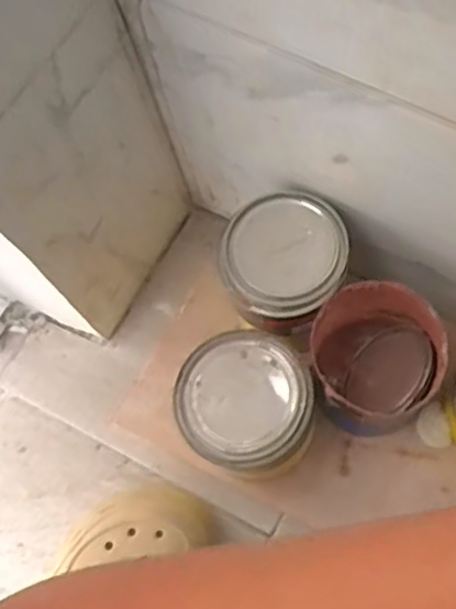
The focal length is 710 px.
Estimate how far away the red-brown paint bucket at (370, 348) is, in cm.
60.6
